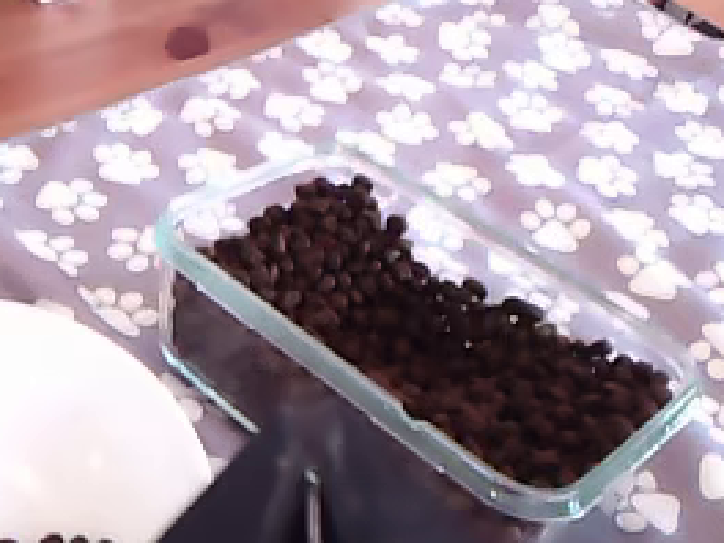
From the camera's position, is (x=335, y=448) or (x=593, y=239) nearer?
(x=335, y=448)

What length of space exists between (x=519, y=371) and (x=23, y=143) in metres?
0.270

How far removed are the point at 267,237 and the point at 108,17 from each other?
0.279 meters

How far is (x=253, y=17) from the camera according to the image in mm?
736

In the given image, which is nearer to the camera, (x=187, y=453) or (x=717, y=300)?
(x=187, y=453)

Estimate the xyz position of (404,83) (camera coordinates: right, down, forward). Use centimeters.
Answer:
(2.4, -10.6, 69.6)

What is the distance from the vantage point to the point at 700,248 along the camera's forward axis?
0.621 metres

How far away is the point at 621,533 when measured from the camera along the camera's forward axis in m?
0.468

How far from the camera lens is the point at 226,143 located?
0.618 metres

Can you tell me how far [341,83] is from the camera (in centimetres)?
68.4

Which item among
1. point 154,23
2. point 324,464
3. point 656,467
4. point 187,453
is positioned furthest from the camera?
point 154,23

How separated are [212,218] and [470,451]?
13.8 centimetres

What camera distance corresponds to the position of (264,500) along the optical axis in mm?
109

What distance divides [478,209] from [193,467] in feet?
0.906

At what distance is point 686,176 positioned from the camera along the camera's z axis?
673mm

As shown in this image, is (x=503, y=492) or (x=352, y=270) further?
(x=352, y=270)

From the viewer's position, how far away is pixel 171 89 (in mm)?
648

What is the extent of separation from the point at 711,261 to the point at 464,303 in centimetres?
17.9

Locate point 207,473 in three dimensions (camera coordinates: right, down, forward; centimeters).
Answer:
(-4.6, 6.0, 37.4)

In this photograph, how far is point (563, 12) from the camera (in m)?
0.798

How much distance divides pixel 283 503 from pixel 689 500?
0.403m

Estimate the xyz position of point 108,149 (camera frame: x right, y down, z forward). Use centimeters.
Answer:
(-12.4, -5.9, 59.5)

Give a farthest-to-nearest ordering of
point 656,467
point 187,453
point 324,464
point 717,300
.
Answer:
point 717,300 > point 656,467 > point 187,453 > point 324,464
